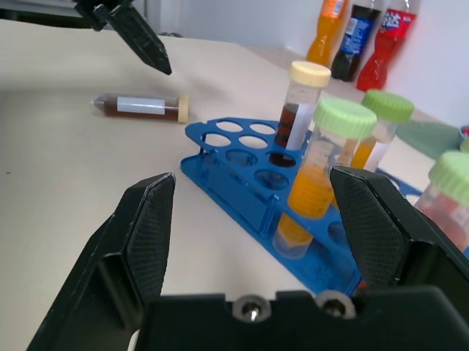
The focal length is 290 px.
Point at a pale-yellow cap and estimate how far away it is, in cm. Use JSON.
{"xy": [308, 73], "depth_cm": 23.0}
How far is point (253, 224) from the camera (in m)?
0.227
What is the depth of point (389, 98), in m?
0.203
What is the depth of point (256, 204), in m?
0.218
